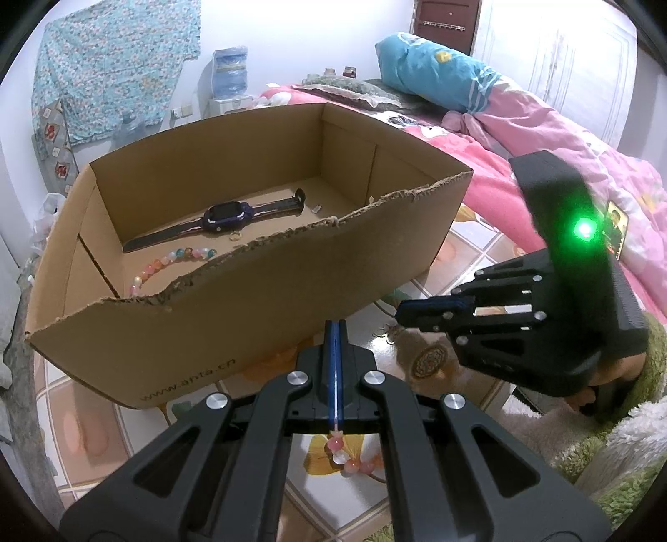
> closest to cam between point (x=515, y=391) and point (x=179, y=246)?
Point (x=515, y=391) is in front.
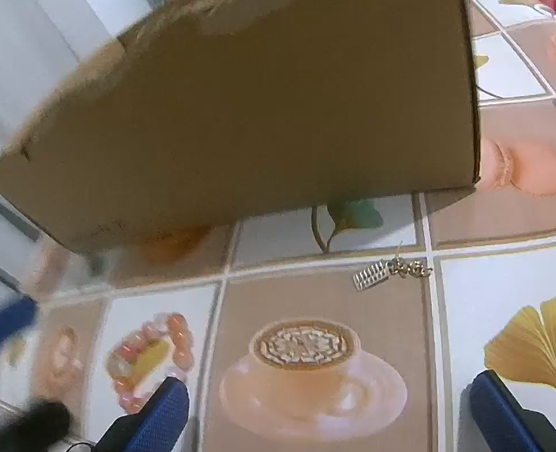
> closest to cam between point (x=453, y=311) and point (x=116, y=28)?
Point (x=453, y=311) is in front.
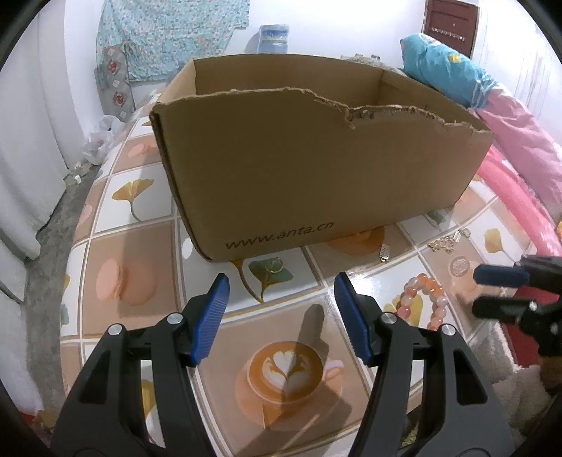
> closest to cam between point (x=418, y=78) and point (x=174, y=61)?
Point (x=418, y=78) is in front.
